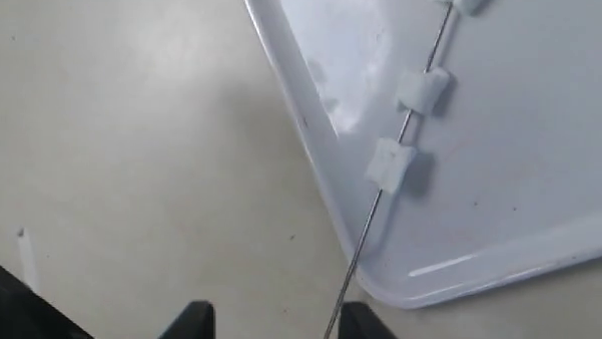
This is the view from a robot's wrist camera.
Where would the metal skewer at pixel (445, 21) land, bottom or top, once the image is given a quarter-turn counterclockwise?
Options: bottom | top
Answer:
top
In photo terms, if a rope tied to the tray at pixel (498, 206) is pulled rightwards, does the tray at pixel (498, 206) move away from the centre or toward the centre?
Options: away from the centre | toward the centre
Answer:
away from the centre
